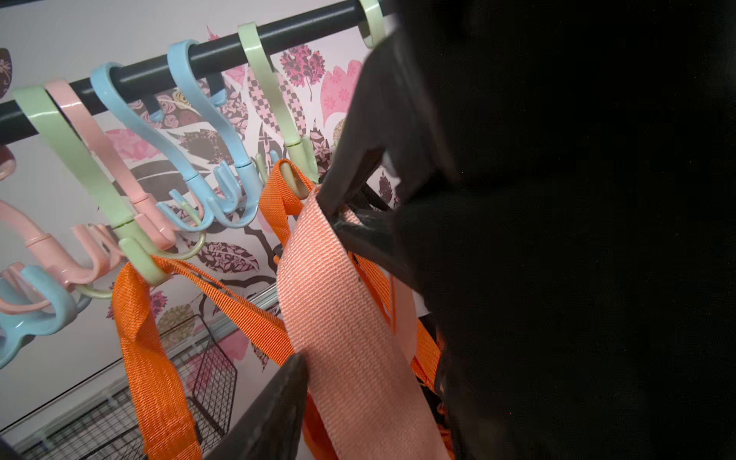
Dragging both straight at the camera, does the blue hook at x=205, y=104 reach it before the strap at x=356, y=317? no
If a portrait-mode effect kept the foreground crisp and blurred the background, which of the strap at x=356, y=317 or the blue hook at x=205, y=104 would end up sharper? the strap
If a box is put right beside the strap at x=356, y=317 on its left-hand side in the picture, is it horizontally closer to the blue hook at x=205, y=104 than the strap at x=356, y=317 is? yes
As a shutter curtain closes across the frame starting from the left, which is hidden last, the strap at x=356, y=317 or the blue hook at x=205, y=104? the strap
